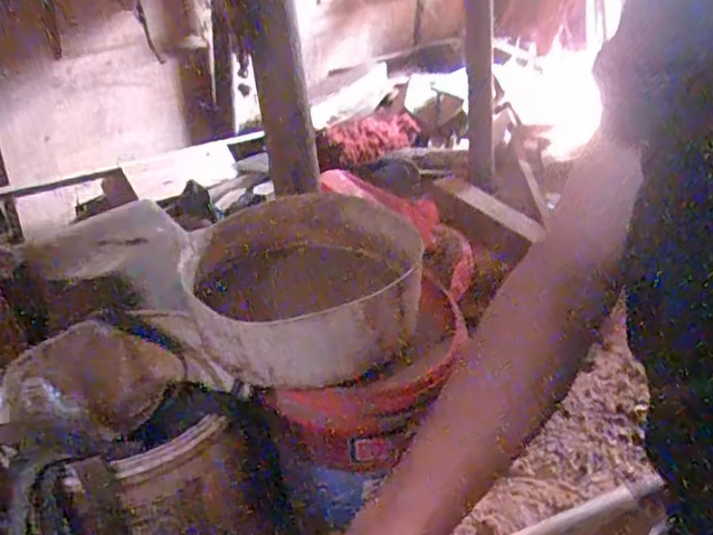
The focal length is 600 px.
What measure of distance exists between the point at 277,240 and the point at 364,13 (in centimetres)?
180.7

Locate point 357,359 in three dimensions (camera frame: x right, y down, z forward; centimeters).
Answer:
(0.1, 6.5, 42.3)

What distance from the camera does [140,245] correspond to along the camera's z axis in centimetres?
65.3

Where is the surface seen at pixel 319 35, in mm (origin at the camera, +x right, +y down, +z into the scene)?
(-111, -705, 1825)

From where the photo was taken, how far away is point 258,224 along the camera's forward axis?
50.7 cm

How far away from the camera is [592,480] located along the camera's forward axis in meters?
0.600

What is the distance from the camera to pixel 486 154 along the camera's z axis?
122.9cm

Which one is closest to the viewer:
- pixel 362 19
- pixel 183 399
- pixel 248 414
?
pixel 248 414

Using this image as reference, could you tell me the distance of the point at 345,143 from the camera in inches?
40.33

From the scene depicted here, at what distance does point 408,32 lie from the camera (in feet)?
7.420

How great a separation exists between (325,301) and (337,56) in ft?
4.938

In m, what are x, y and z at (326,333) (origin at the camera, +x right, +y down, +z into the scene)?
(-0.020, 0.045, 0.403)

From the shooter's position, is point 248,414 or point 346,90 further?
point 346,90

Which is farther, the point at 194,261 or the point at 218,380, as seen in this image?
the point at 218,380

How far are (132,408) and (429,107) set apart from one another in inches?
45.68

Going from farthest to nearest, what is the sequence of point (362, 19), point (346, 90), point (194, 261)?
point (362, 19)
point (346, 90)
point (194, 261)

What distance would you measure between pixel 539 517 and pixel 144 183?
34.21 inches

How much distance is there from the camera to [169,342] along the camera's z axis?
1.744 ft

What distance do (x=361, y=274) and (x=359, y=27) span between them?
1.696 metres

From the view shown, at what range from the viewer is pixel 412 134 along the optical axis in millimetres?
1289

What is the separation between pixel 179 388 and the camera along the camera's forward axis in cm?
52.7

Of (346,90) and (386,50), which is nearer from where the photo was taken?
(346,90)

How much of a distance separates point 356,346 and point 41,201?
806mm
